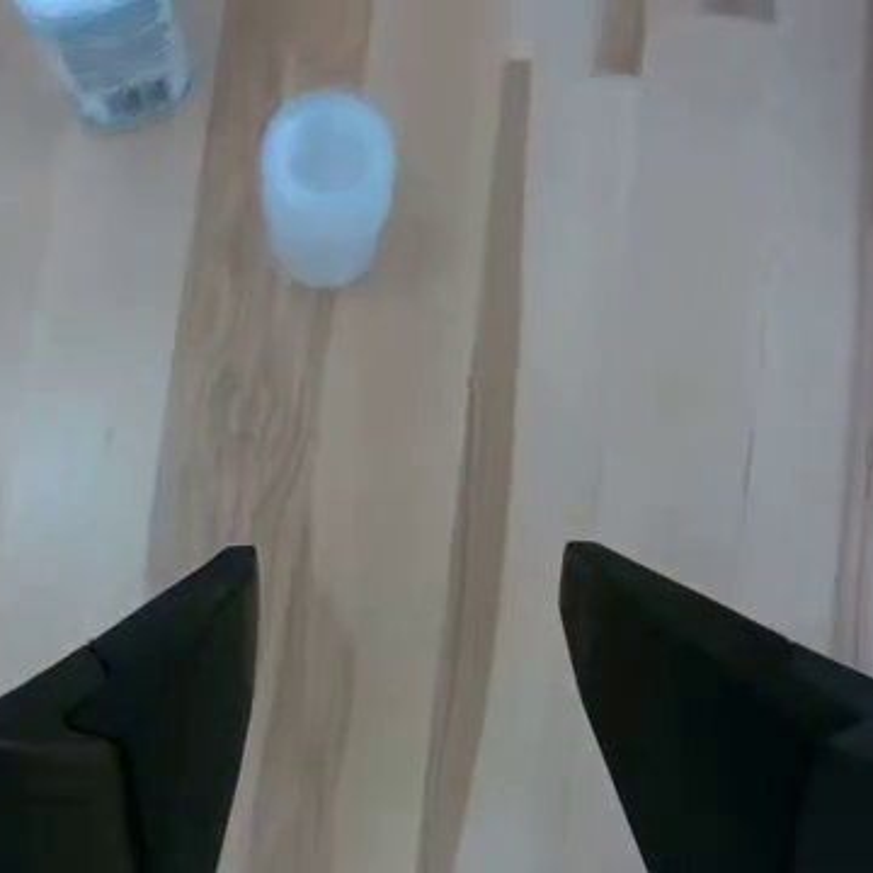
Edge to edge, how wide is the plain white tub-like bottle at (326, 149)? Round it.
3 centimeters.

